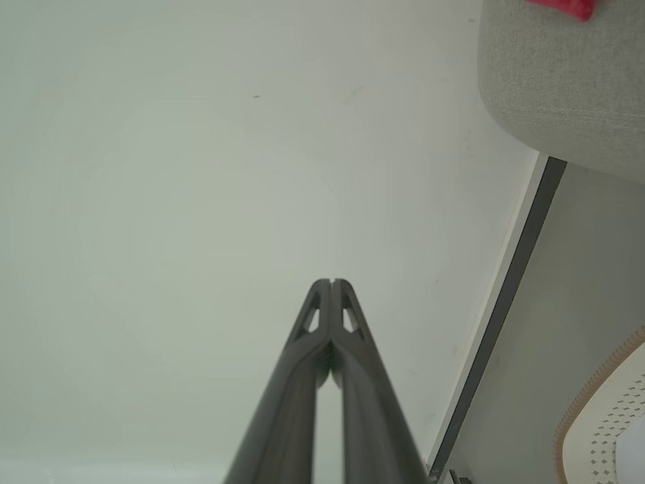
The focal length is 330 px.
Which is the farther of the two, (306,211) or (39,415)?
(39,415)

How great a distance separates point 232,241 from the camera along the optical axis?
2.199 ft

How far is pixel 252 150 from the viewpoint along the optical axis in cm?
60.7

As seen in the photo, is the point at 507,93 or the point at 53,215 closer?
the point at 507,93

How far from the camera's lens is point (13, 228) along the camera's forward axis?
25.57 inches

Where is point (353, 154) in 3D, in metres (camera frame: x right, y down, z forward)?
(0.056, -0.160, 0.612)

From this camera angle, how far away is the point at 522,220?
2.139ft

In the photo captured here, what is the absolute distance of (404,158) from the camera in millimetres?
615

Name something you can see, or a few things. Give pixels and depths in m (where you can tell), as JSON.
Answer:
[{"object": "seat", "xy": [619, 87], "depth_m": 0.177}, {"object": "clothing", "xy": [562, 6]}]

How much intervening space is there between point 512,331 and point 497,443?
0.937ft

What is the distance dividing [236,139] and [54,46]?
319mm

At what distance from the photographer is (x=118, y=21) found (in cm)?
53.3

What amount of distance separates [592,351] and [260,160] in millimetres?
680

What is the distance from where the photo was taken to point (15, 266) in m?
0.679

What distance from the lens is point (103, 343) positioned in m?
0.752

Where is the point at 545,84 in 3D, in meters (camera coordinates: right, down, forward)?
(0.164, -0.117, 0.239)

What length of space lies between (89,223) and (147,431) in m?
0.598

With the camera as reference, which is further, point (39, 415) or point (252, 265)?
point (39, 415)
